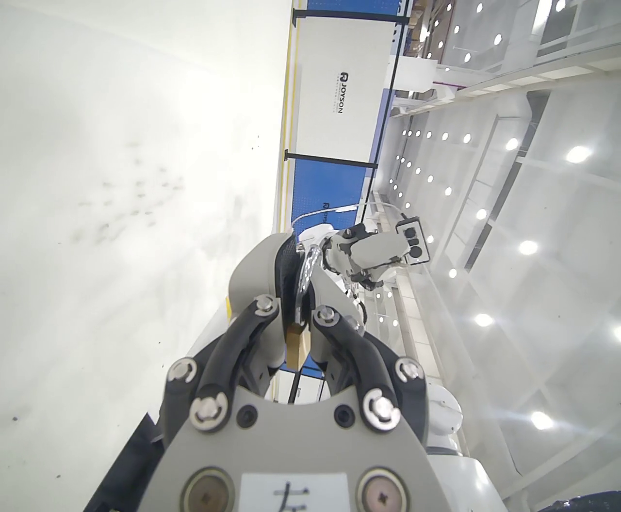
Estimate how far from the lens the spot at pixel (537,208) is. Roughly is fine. 5.5 meters
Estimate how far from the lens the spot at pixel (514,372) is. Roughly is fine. 5.0 meters
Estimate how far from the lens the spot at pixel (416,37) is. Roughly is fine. 7.5 meters
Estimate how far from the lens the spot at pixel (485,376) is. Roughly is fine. 5.6 meters
